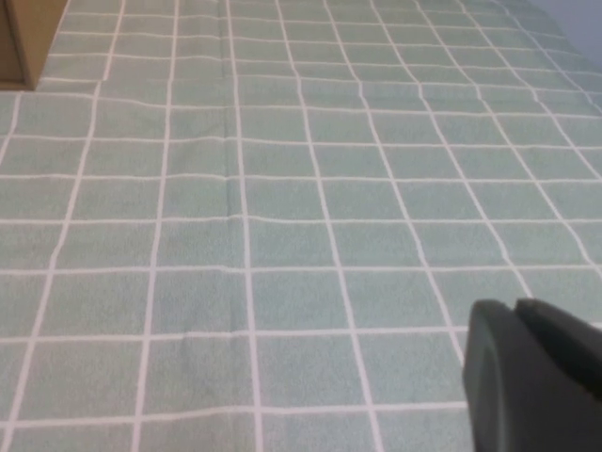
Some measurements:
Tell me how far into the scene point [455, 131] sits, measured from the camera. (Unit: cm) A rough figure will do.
40 cm
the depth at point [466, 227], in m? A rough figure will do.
0.32 m
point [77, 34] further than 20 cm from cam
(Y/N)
Y
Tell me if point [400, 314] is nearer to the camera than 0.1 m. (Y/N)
N
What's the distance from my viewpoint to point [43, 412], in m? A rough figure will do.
0.22 m
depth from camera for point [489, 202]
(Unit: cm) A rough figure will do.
34 cm
